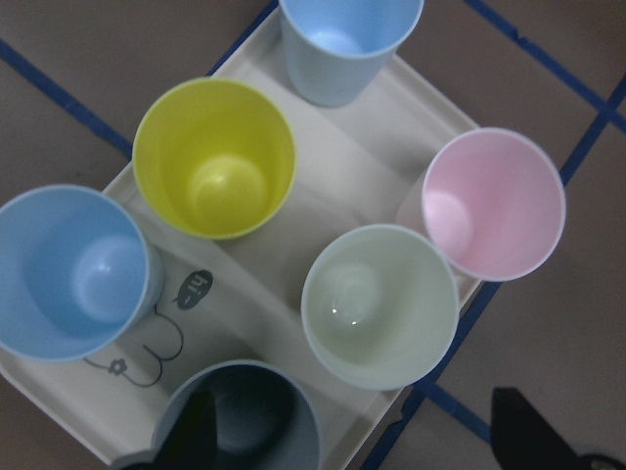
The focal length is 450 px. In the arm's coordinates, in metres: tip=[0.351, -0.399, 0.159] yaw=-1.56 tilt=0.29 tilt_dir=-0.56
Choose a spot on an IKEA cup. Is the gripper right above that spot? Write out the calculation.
IKEA cup: at (81, 273)
Going straight down, the gripper lands at: (300, 353)
Error right in the image ≈ -0.134 m
Error up in the image ≈ 0.052 m
Image right, in the arm's axes = (cos(yaw), sin(yaw)) = (cos(-1.56), sin(-1.56)) = (0.011, -1.000)
Image up, in the arm's axes = (-sin(yaw), cos(yaw)) = (1.000, 0.011)
Move = error right * image right + error up * image up = -0.134 * (0.011, -1.000) + 0.052 * (1.000, 0.011) = (0.051, 0.135) m
Target = tip + move = (0.351, -0.399) + (0.051, 0.135) = (0.402, -0.264) m
Length of the move = sqrt(0.051^2 + 0.135^2) = 0.144 m
Lined up (within 0.02 m)? 0.144 >= 0.02, so no
